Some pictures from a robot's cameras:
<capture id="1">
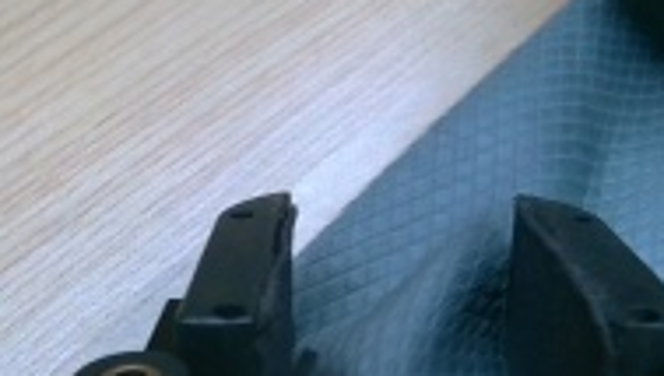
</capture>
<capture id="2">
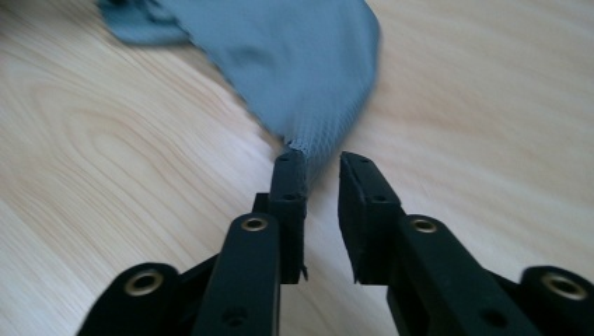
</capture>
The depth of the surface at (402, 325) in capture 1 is nine centimetres.
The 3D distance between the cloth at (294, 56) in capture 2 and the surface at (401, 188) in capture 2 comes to ten centimetres.
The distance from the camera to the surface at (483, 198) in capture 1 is ten centimetres.
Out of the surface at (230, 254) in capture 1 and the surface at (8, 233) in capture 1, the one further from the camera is the surface at (8, 233) in capture 1.
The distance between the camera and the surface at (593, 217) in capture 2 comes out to fourteen centimetres.
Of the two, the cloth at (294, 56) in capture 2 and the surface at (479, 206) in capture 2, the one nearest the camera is the surface at (479, 206) in capture 2.
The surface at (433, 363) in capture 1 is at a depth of nine centimetres.
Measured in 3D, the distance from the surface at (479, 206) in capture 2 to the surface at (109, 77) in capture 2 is twenty-one centimetres.
